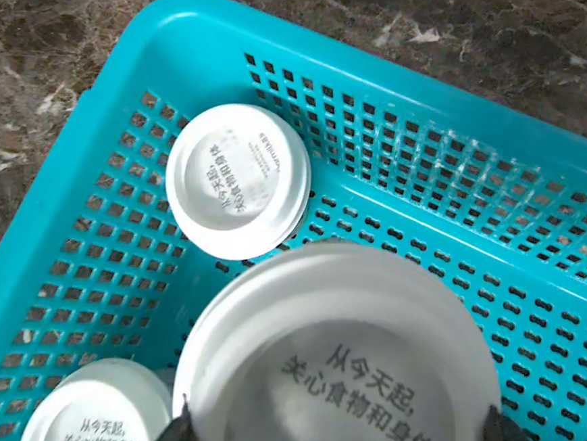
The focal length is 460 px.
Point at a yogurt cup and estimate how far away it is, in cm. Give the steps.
Pixel: (240, 159)
Opposite edges: (165, 181), (309, 181)
Span in pixels = 309 - 165 = 144 px
Physical span ≈ 6.9 cm
Distance from the camera = focal length · physical span / span in pixels = 460 · 6.9 / 144 = 22.0 cm
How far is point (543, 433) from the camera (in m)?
0.24
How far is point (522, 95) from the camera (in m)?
0.29
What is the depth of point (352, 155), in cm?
26.3
